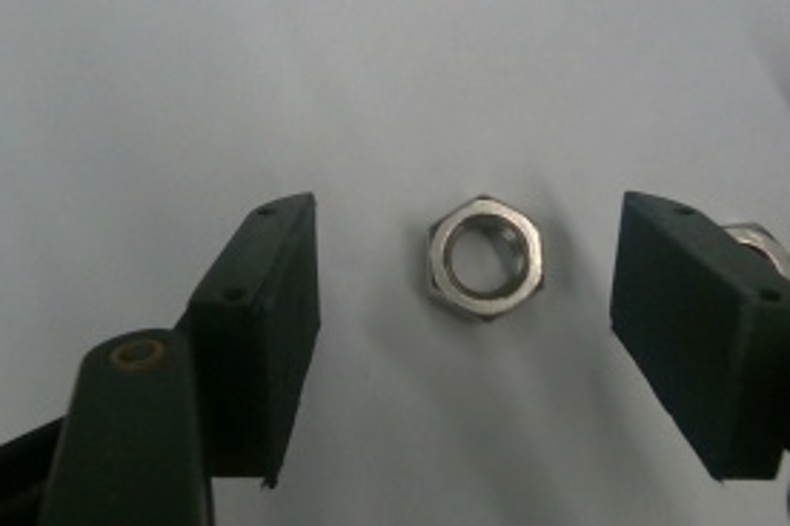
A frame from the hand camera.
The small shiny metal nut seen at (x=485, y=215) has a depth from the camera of 11.3 cm.
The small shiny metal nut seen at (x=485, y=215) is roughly 2.0 cm across.
